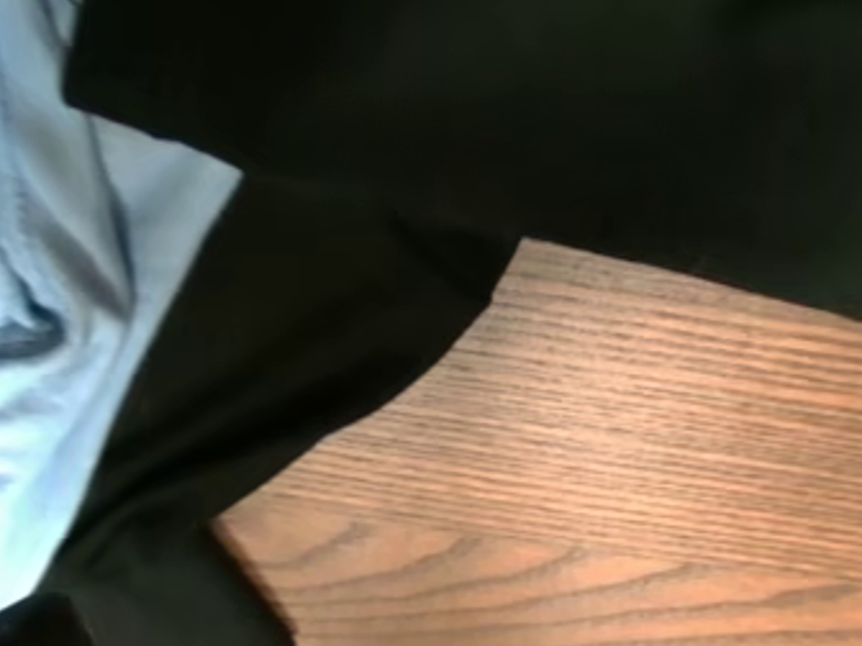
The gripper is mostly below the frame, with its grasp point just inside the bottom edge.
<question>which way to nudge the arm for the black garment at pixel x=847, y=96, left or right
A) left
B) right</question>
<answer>B) right</answer>
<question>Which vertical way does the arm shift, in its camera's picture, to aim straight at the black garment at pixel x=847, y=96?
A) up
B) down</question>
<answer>A) up</answer>
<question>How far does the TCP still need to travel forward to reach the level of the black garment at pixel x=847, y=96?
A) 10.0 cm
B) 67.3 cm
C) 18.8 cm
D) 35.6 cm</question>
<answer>A) 10.0 cm</answer>
